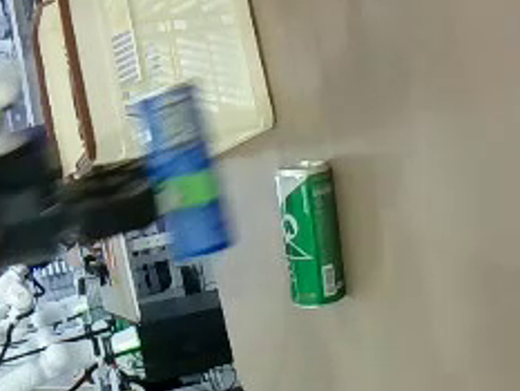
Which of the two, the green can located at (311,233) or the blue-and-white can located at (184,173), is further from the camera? Looks like the green can.
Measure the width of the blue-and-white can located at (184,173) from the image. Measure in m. The blue-and-white can located at (184,173): about 0.052 meters.
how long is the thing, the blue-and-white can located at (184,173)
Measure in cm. Best guess, 12.6 centimeters.
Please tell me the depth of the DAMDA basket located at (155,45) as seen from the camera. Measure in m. The depth is 0.794 meters.
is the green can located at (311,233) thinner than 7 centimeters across yes
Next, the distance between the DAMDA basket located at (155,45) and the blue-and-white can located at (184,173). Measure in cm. About 27.2 centimeters apart.
